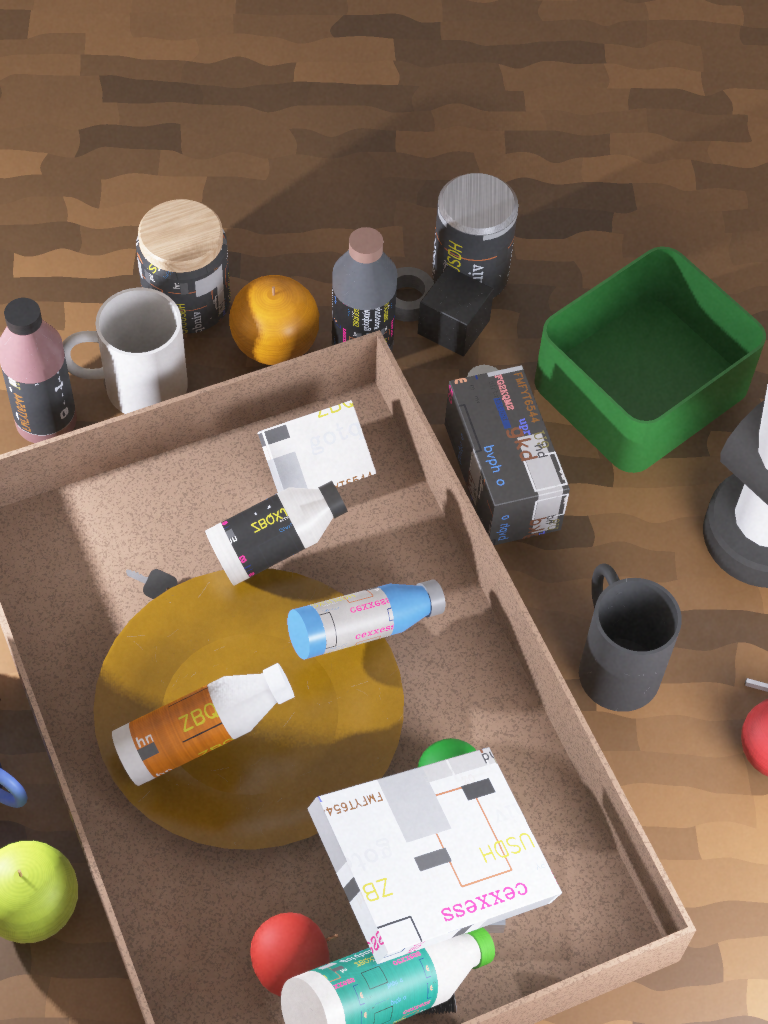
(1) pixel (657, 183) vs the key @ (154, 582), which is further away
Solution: pixel (657, 183)
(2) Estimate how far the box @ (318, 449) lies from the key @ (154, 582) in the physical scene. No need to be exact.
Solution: 0.2 metres
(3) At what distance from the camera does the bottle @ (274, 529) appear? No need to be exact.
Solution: 1.5 metres
